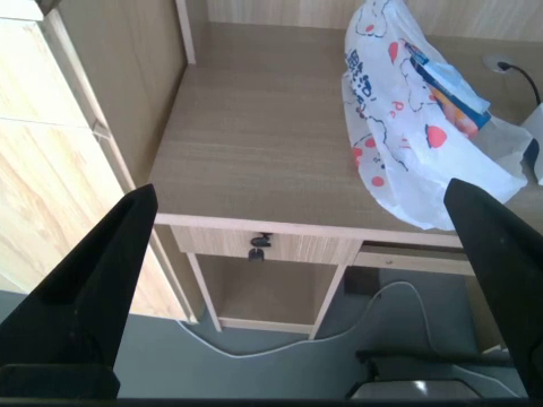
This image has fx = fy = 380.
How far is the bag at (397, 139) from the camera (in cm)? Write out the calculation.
Real span ≈ 16.7 cm
Edges: (361, 175), (462, 77)
Span in pixels = √((462 − 361)² + (175 − 77)²) = 141 px
Depth = focal length × real span ÷ span in pixels = 380 × 16.7 ÷ 141 = 45.0 cm
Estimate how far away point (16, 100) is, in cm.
41.3
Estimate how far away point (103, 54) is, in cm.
42.4
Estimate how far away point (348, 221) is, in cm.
50.0
